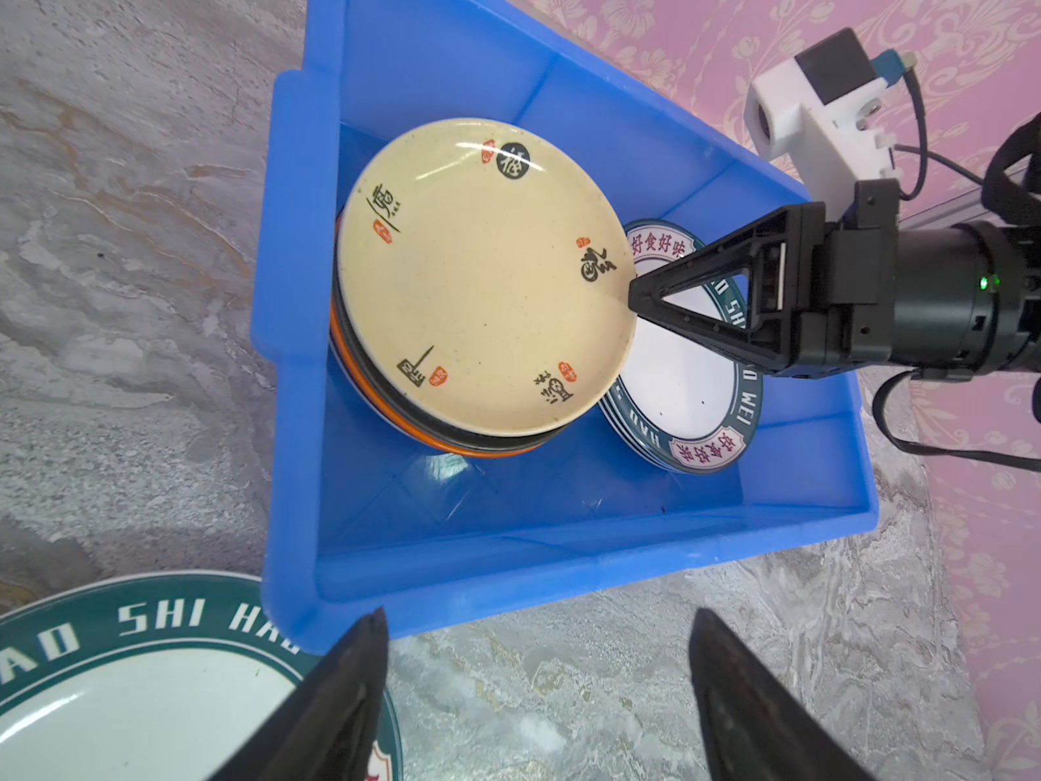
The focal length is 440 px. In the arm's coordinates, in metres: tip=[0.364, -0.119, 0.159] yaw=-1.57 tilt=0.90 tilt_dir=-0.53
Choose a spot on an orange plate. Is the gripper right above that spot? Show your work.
Orange plate: pixel (393, 414)
Spot straight below the gripper: (446, 600)
Offset right in the image ≈ -0.007 m
Offset up in the image ≈ 0.064 m
Image right, in the arm's axes = (cos(yaw), sin(yaw)) = (cos(-1.57), sin(-1.57)) = (0.001, -1.000)
Image up, in the arm's axes = (-sin(yaw), cos(yaw)) = (1.000, 0.001)
Move = offset right × image right + offset up × image up = -0.007 × (0.001, -1.000) + 0.064 × (1.000, 0.001) = (0.064, 0.007) m
Goal = tip + move = (0.364, -0.119) + (0.064, 0.007) = (0.428, -0.112) m
Distance to move = √(0.064² + 0.007²) = 0.064 m
Lined up (within 0.02 m)? 0.064 ≥ 0.02, so no
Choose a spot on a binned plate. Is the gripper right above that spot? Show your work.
Binned plate: pixel (682, 378)
Spot straight below the gripper: (446, 600)
Offset right in the image ≈ 0.212 m
Offset up in the image ≈ 0.118 m
Image right, in the arm's axes = (cos(yaw), sin(yaw)) = (cos(-1.57), sin(-1.57)) = (0.001, -1.000)
Image up, in the arm's axes = (-sin(yaw), cos(yaw)) = (1.000, 0.001)
Move = offset right × image right + offset up × image up = 0.212 × (0.001, -1.000) + 0.118 × (1.000, 0.001) = (0.118, -0.212) m
Goal = tip + move = (0.364, -0.119) + (0.118, -0.212) = (0.482, -0.331) m
Distance to move = √(0.118² + (-0.212)²) = 0.243 m
Lined up (within 0.02 m)? 0.243 ≥ 0.02, so no
